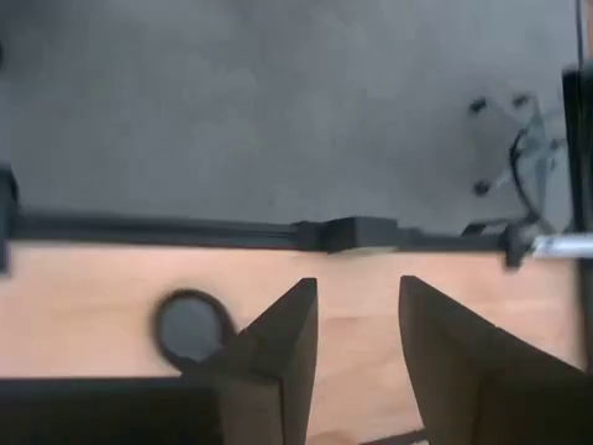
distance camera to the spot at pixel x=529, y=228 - 49.8 cm
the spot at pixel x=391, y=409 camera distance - 35.9 cm
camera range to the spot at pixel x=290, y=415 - 6.4 cm
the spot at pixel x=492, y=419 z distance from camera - 5.8 cm
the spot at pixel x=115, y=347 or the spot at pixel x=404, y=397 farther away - the spot at pixel x=404, y=397
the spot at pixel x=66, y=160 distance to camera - 31.4 cm
